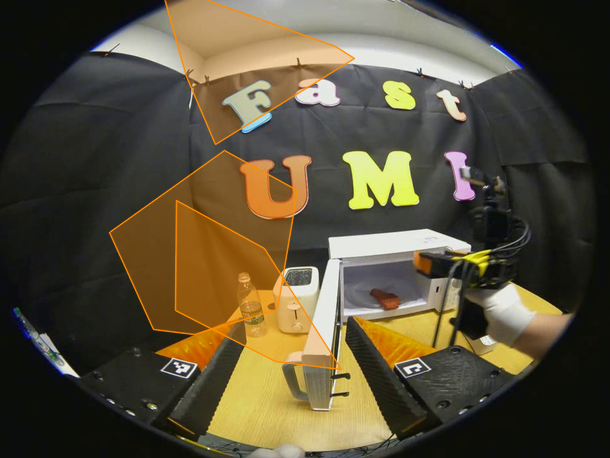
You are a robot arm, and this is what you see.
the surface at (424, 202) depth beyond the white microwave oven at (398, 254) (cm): 37.9
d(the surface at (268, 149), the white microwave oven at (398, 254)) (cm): 69.8
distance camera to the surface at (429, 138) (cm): 80.3
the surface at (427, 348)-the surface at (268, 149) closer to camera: surface at (427, 348)
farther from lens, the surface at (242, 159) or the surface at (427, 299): surface at (242, 159)
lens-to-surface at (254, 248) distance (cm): 82.5
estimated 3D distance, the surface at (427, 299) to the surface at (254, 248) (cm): 68.1
